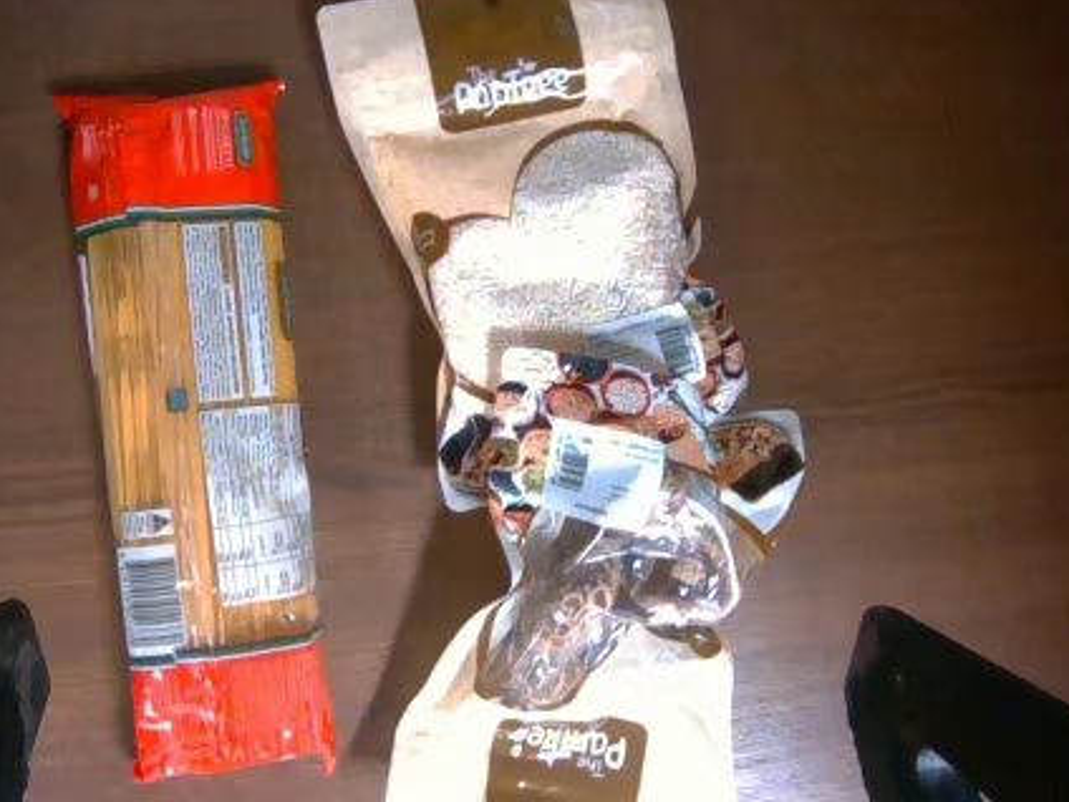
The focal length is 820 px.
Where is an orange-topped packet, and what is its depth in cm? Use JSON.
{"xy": [172, 157], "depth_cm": 34.0}
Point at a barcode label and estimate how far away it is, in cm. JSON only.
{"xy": [150, 596], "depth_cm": 33.0}
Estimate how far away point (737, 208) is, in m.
0.41
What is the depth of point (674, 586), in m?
0.35
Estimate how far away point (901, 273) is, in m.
0.41
